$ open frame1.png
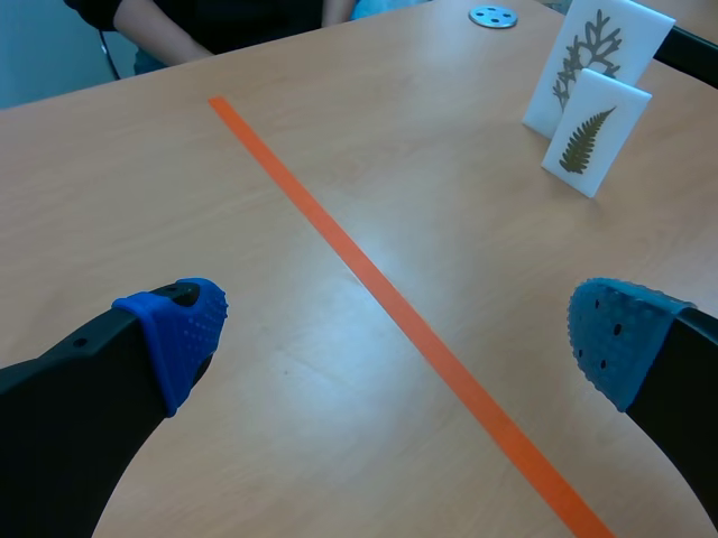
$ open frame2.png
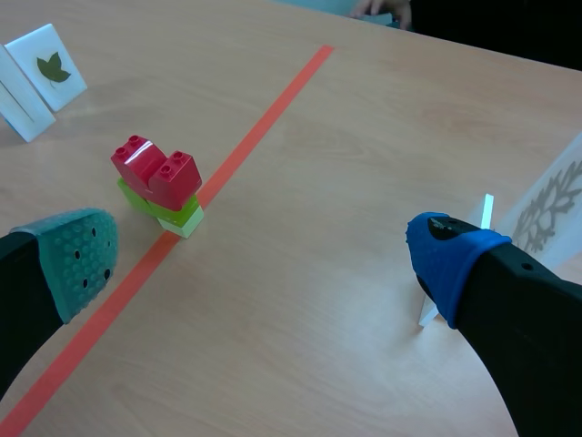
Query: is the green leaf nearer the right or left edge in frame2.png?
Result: Left.
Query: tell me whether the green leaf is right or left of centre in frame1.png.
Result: Right.
